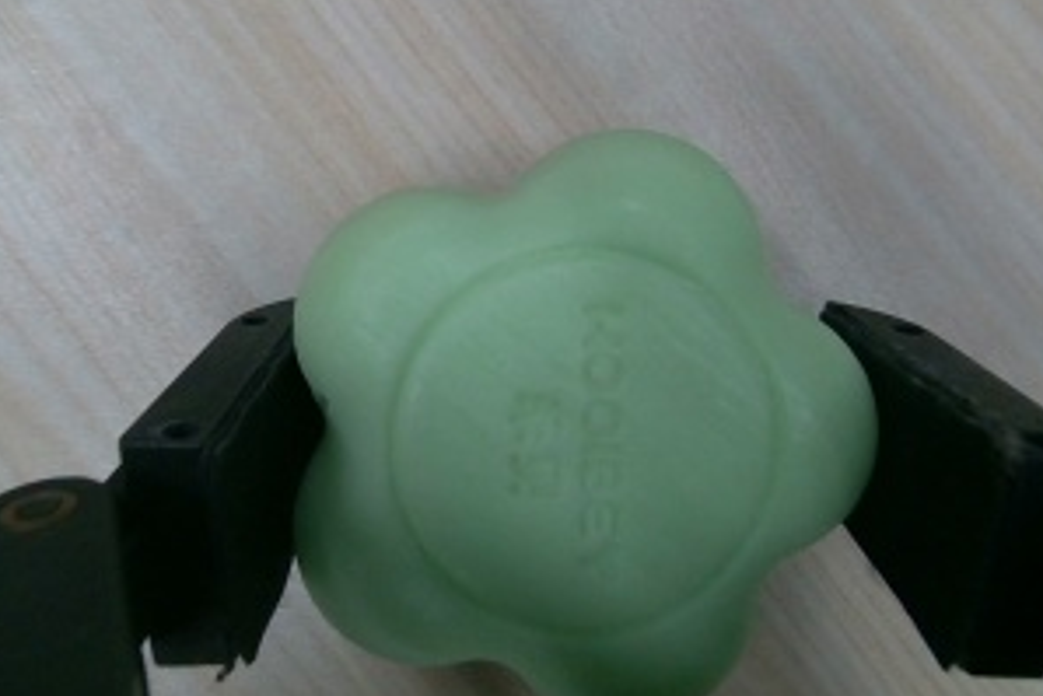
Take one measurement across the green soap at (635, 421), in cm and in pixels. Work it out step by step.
Actual size ≈ 5.4 cm
Opposite edges: (330, 421), (873, 421)
Apparent size = 873 - 330 = 543 px
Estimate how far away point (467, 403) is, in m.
0.07
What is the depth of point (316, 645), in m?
0.11
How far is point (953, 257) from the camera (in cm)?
11.4
